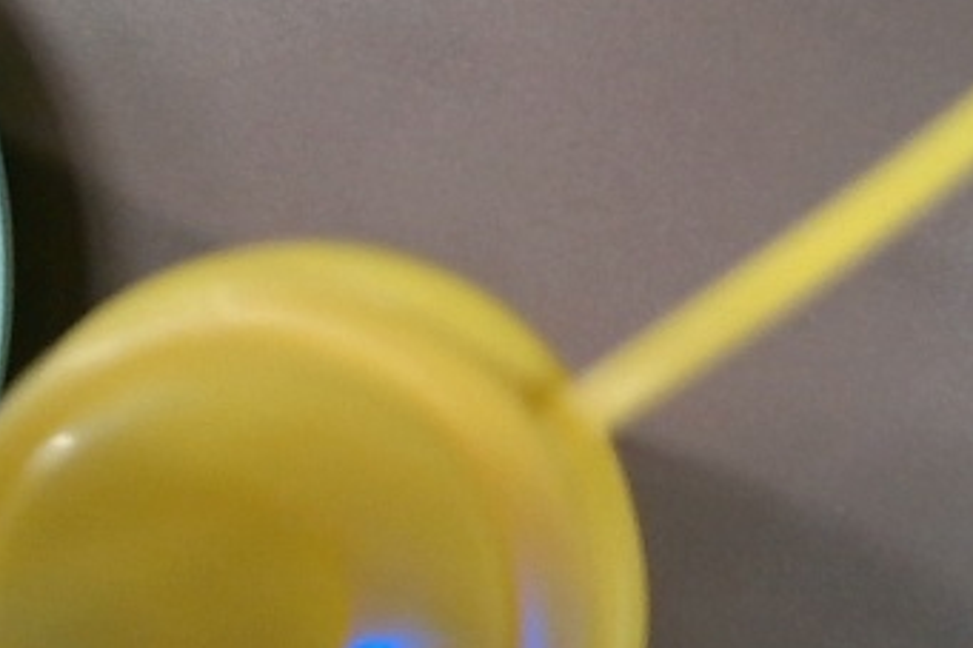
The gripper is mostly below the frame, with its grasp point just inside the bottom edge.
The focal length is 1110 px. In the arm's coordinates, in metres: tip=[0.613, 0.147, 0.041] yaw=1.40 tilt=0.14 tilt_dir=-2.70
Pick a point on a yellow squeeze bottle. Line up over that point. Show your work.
Yellow squeeze bottle: at (281, 612)
Spot straight below the gripper: (424, 543)
Gap right in the picture ≈ -0.001 m
Gap up in the picture ≈ 0.025 m (measured in the arm's xy plane; from this camera angle, the point appears below the landing spot)
Picture right, in the arm's axes = (cos(yaw), sin(yaw)) = (cos(1.40), sin(1.40)) = (0.170, 0.985)
Picture up, in the arm's axes = (-sin(yaw), cos(yaw)) = (-0.985, 0.170)
Move = gap right × picture right + gap up × picture up = -0.001 × (0.170, 0.985) + 0.025 × (-0.985, 0.170) = (-0.025, 0.003) m
Target = tip + move = (0.613, 0.147) + (-0.025, 0.003) = (0.588, 0.150) m
Length of the move = √((-0.025)² + 0.003²) = 0.025 m
Lined up before moving (within 0.02 m)? 0.025 ≥ 0.02, so no
